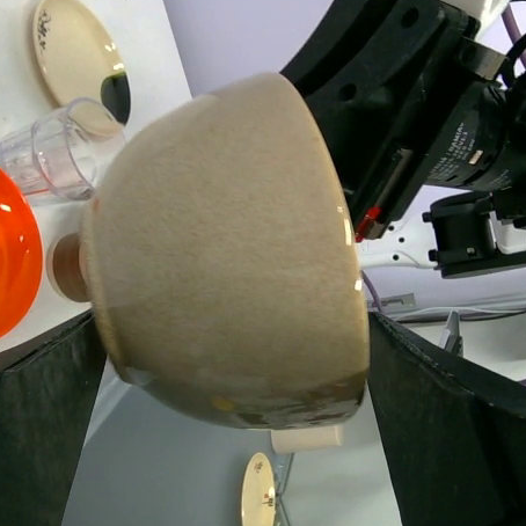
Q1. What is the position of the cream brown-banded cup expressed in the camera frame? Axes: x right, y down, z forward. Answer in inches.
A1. -0.3, 0.0, 4.1

